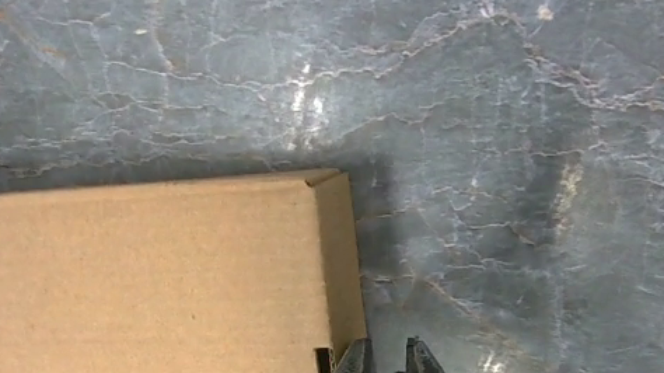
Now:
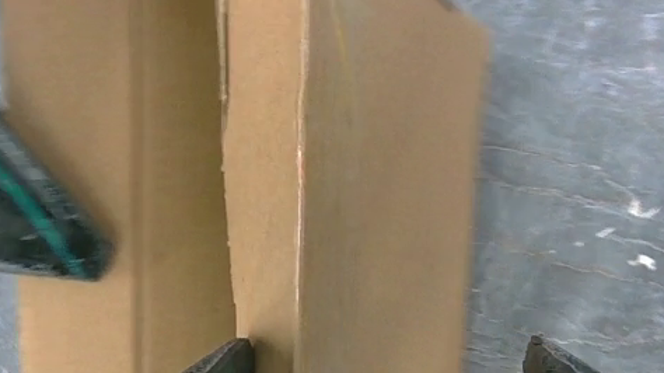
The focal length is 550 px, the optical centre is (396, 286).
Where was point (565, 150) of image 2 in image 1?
out of view
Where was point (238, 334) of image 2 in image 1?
moved
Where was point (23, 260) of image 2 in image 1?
moved
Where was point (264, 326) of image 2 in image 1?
moved
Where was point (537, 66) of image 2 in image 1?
out of view
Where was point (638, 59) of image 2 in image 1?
out of view
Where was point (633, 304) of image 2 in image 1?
out of view
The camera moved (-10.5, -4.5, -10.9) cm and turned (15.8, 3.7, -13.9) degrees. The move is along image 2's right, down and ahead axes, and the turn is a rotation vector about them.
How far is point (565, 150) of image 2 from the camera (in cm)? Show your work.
Same point in image 1: out of view, so can't triangulate
Depth ≈ 26.0 cm
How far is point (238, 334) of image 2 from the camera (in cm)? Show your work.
Same point in image 1: it moved, so can't triangulate
Depth ≈ 15.2 cm
